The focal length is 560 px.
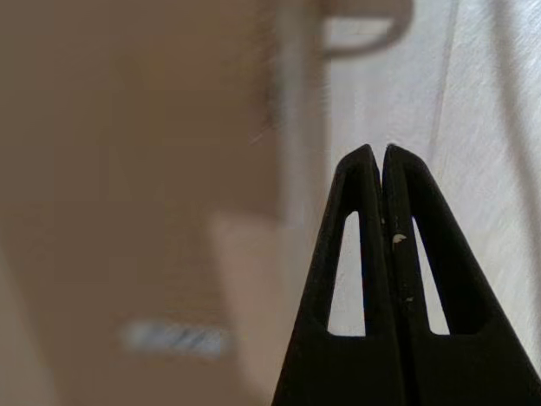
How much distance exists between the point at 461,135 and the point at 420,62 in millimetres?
50

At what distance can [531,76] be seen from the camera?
281mm

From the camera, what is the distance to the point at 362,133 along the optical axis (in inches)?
12.13

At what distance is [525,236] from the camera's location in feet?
1.077

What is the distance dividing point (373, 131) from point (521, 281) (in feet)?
0.467

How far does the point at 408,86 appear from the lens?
0.294m

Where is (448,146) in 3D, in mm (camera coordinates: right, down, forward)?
(102, -32, 309)

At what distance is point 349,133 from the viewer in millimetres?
309

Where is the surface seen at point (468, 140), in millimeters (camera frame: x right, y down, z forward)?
(112, -35, 305)

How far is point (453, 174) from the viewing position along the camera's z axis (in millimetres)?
317

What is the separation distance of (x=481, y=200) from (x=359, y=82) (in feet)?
0.341

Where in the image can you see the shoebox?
(36, 128)

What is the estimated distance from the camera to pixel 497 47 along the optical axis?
27.7cm

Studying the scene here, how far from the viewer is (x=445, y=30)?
27.6cm
